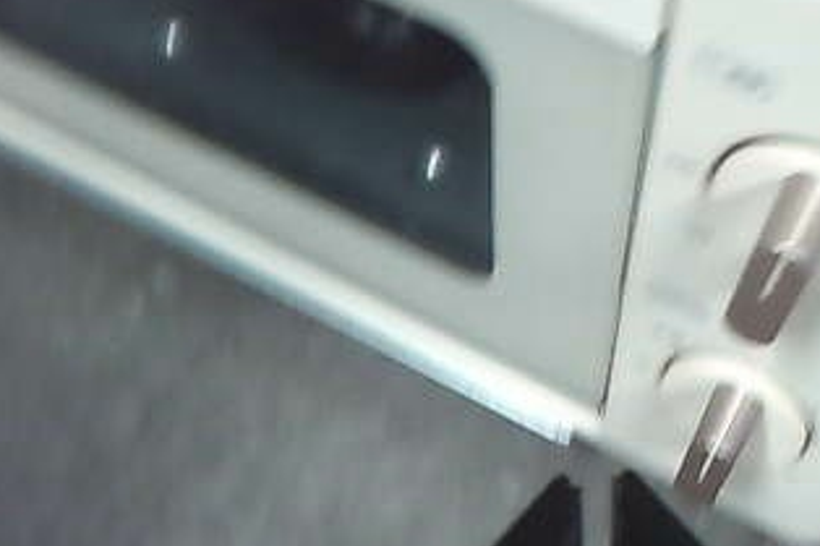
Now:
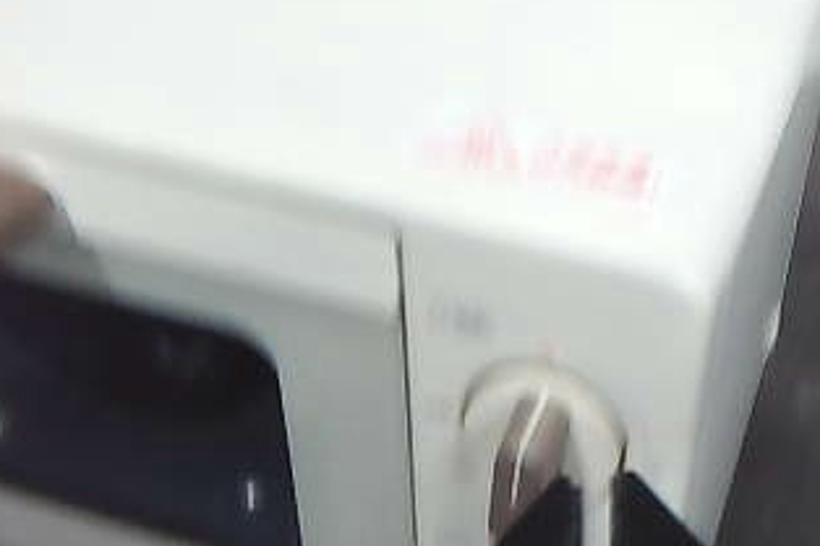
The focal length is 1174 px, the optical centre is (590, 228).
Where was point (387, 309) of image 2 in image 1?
[643, 40]
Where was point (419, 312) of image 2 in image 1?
[683, 52]
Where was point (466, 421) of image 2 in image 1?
[715, 180]
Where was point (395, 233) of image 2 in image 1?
out of view
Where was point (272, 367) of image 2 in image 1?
[487, 74]
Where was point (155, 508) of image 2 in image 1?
[338, 184]
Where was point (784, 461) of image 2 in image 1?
out of view
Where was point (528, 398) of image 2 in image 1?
[802, 180]
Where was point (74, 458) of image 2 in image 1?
[255, 118]
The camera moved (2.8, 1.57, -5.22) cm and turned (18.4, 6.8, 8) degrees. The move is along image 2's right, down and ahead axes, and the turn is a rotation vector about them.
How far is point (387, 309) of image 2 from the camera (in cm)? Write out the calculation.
Same point in image 1: (643, 40)
Lens distortion: small
Corrected for the turn = (643, 40) rotated by (-18.4, -6.8, -8) degrees = (503, 424)
Disparity in x = 503 − 387 = 116 px
Pixels from centre = 503 − 590 = -87 px
Depth = (focal length × move right − pixels from centre × move ahead) ÷ disparity = (1174 × 2.8 − (-87) × (-5.22)) ÷ 116 = (3287.2 − 454.14) ÷ 116 = 2833.06 ÷ 116 = 24.4 cm
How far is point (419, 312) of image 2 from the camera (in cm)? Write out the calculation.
Same point in image 1: (683, 52)
Lens distortion: small
Corrected for the turn = (683, 52) rotated by (-18.4, -6.8, -8) degrees = (544, 430)
Disparity in x = 544 − 419 = 125 px
Pixels from centre = 544 − 590 = -46 px
Depth = (focal length × move right − pixels from centre × move ahead) ÷ disparity = (1174 × 2.8 − (-46) × (-5.22)) ÷ 125 = (3287.2 − 240.12) ÷ 125 = 3047.08 ÷ 125 = 24.4 cm
